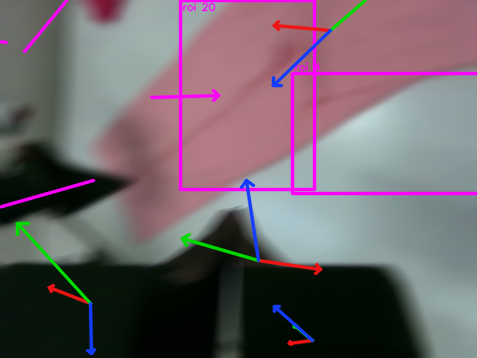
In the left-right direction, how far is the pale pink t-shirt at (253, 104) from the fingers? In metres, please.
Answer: right by 0.015
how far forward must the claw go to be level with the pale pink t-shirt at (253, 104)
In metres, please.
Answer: 0.216
